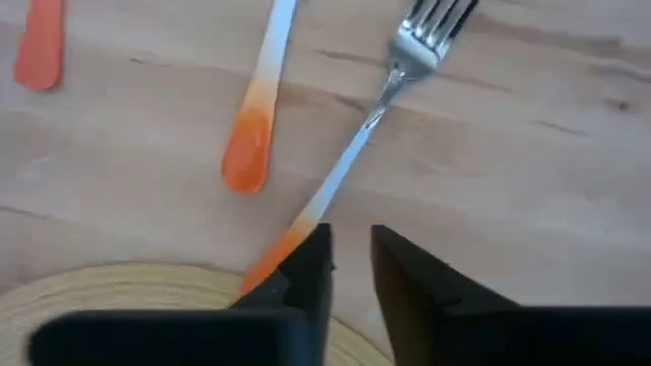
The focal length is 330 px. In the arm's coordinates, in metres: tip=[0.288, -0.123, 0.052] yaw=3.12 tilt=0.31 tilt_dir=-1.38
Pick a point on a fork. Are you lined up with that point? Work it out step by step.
Fork: pixel (355, 153)
Where the gripper would land: (352, 214)
Offset right in the image ≈ 0.000 m
Offset up in the image ≈ 0.031 m
Image right, in the arm's axes = (cos(yaw), sin(yaw)) = (cos(3.12), sin(3.12)) = (-1.000, 0.022)
Image up, in the arm's axes = (-sin(yaw), cos(yaw)) = (-0.022, -1.000)
Move = offset right · image right + offset up · image up = 0.000 · (-1.000, 0.022) + 0.031 · (-0.022, -1.000) = (-0.001, -0.031) m
New position = tip + move = (0.288, -0.123) + (-0.001, -0.031) = (0.287, -0.154) m
Length of the move = √((-0.001)² + (-0.031)²) = 0.031 m
Lined up (within 0.02 m)? 0.031 ≥ 0.02, so no
